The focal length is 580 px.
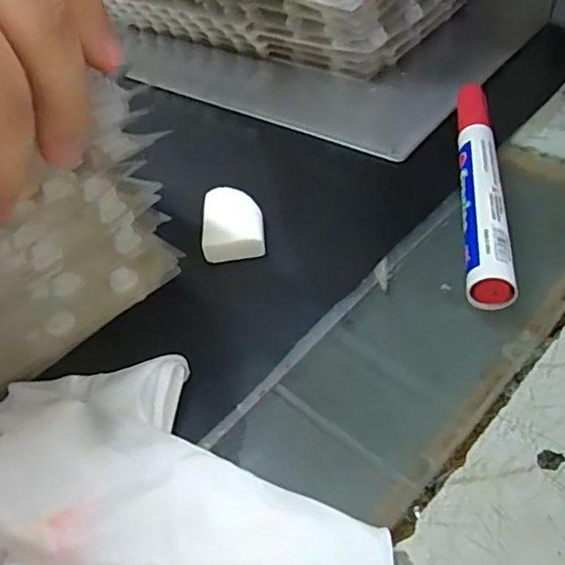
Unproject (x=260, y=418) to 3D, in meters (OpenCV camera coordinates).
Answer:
(-0.007, 0.044, 0.191)

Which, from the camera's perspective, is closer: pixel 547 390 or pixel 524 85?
pixel 547 390

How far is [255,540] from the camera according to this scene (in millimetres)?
148

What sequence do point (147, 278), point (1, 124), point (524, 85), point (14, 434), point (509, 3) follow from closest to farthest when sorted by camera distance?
point (1, 124) → point (14, 434) → point (147, 278) → point (524, 85) → point (509, 3)

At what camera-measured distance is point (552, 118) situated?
29.2 centimetres

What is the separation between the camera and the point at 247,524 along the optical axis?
15.1 cm

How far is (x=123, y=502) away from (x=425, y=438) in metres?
0.091

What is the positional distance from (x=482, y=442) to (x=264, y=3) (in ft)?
0.942

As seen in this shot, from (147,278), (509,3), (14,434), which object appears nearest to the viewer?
(14,434)

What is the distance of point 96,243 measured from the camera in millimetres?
218

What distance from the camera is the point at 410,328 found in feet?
0.699

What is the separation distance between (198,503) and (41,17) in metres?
0.127

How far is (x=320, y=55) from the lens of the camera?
34.6 cm

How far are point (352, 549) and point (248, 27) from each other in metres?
0.319

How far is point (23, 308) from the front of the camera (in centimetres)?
20.3

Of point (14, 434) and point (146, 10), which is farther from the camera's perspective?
point (146, 10)

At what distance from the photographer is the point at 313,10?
335 mm

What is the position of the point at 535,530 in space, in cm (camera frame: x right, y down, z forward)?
(6.8, 6.6, 15.7)

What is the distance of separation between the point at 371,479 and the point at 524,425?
0.050 m

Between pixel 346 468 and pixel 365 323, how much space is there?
58mm

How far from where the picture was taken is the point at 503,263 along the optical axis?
0.205m

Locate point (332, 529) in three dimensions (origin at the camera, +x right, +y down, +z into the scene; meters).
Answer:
(0.013, 0.063, 0.149)

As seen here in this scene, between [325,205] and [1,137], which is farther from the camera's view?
[325,205]
